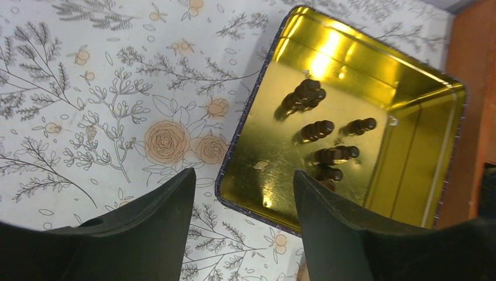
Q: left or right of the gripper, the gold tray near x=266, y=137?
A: right
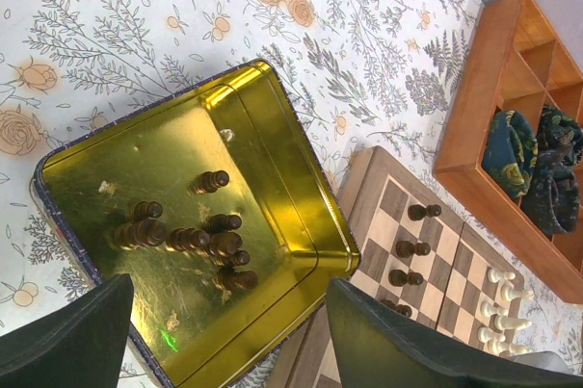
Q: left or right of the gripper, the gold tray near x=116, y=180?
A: left
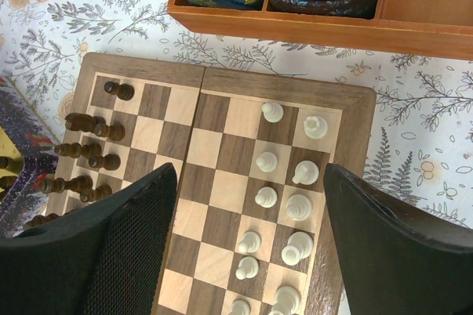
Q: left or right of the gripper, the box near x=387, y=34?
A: right
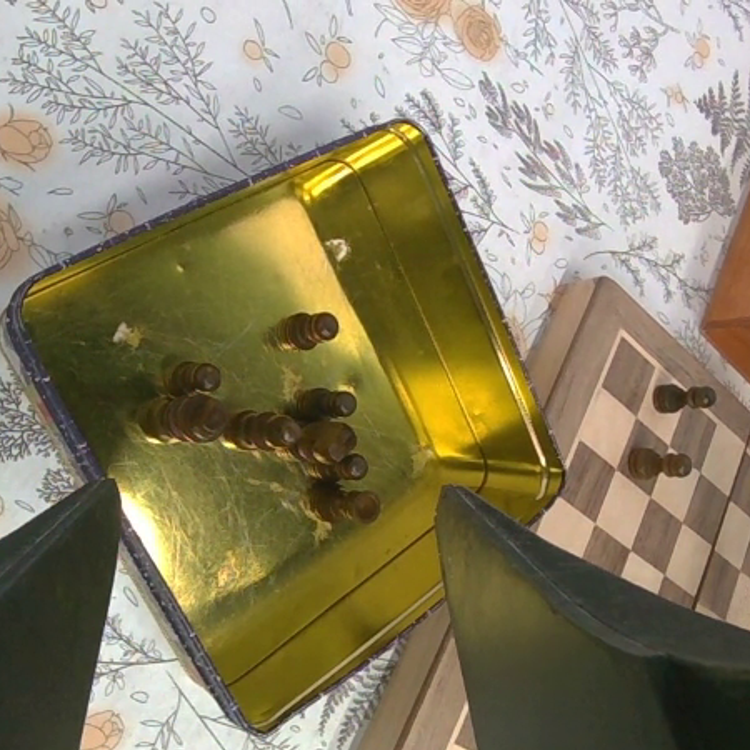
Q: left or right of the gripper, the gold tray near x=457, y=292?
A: right
